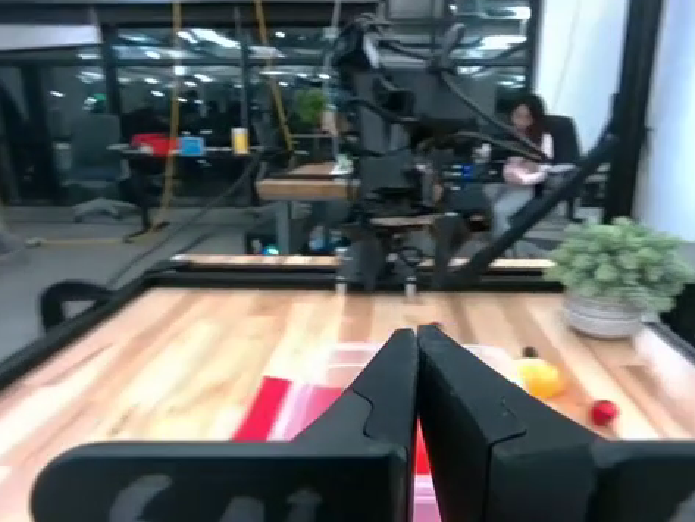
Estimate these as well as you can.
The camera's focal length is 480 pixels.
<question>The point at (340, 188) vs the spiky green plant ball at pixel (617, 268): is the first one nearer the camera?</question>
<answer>No</answer>
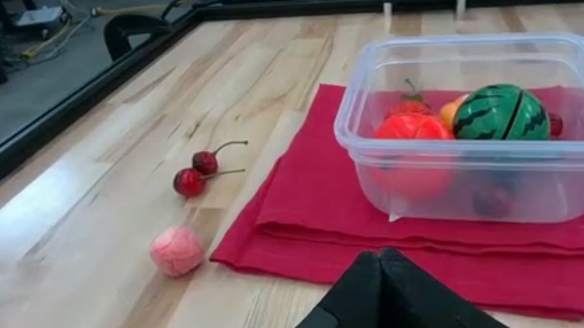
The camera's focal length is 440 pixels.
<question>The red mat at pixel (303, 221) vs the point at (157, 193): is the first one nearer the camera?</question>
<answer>Yes</answer>
